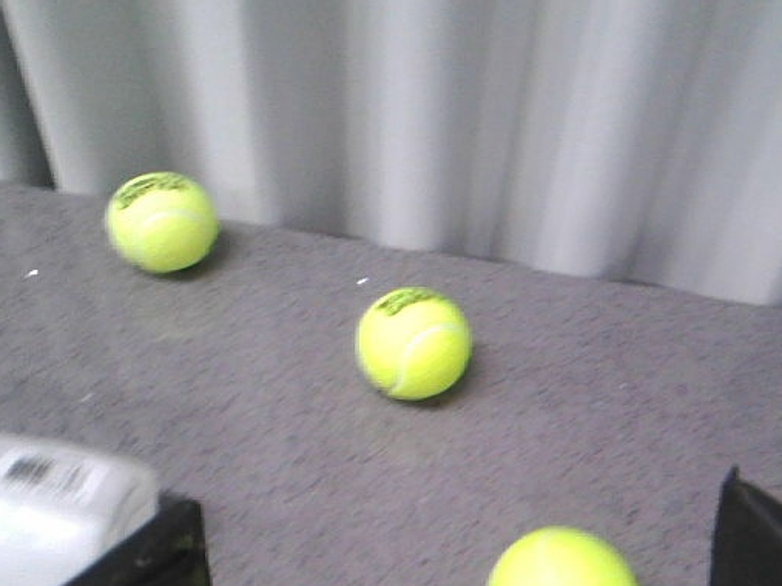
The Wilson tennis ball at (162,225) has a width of 7.0 centimetres.
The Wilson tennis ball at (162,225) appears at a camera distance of 49.7 centimetres.
